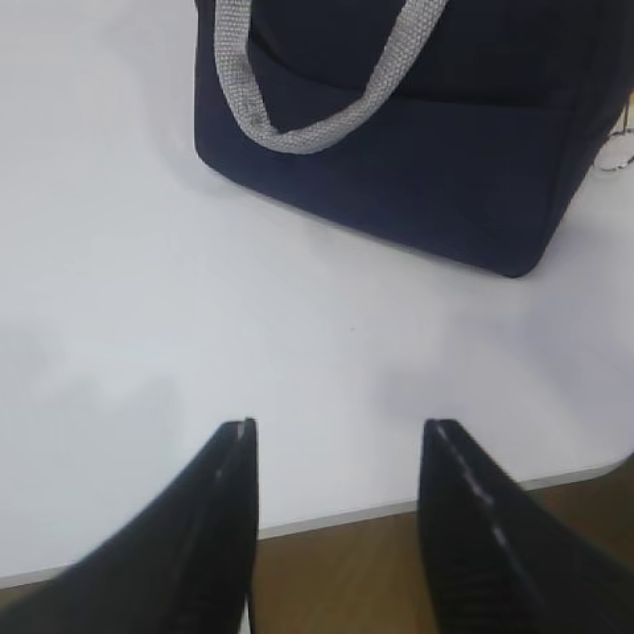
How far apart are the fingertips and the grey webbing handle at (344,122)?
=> 19.2 cm.
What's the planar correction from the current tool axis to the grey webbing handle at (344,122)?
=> Right: 0.3 cm, up: 4.5 cm.
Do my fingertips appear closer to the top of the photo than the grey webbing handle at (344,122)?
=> No.
